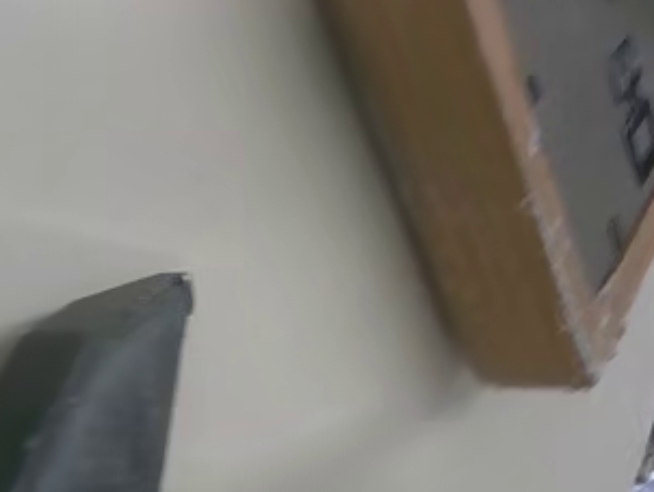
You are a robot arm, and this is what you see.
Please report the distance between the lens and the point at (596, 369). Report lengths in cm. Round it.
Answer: approximately 14 cm
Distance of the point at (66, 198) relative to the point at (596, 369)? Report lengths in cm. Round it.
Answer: approximately 9 cm
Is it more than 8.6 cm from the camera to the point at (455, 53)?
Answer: yes
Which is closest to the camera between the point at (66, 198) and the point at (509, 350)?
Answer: the point at (66, 198)
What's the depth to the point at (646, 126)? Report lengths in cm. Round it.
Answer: approximately 19 cm
